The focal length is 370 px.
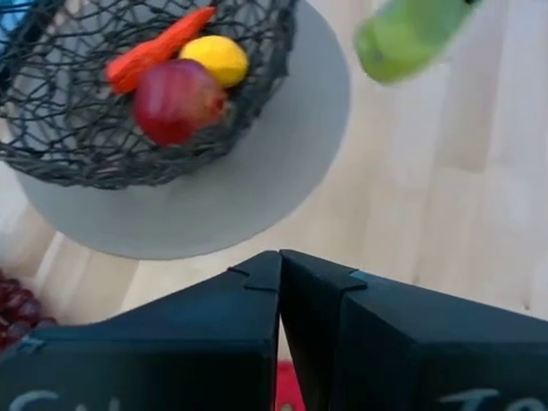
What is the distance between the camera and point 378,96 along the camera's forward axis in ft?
1.317

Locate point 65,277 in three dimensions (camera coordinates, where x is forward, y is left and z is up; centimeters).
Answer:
(33.6, 20.0, -7.0)

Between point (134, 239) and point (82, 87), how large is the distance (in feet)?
0.673

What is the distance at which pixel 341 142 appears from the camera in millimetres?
383

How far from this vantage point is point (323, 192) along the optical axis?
363 millimetres

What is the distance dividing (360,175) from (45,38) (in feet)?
1.373

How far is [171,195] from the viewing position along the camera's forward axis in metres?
0.363

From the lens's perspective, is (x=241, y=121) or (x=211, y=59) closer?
(x=241, y=121)

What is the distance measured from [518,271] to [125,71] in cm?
41.7

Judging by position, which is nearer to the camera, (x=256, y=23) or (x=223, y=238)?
(x=223, y=238)

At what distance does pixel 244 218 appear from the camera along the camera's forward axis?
35.4 cm

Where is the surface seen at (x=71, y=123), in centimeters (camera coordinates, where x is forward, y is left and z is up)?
(39.3, 22.6, 9.1)

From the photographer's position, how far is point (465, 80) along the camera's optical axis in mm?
405

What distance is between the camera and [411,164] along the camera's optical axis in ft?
1.218

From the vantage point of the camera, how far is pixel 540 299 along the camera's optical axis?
1.062 feet

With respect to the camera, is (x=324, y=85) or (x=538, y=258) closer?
(x=538, y=258)

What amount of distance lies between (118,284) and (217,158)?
0.515 ft

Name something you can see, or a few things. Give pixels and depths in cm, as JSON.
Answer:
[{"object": "red apple", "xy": [177, 102], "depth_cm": 30.9}, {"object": "lemon", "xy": [214, 57], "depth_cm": 35.6}, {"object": "carrot", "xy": [159, 48], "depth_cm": 38.8}]
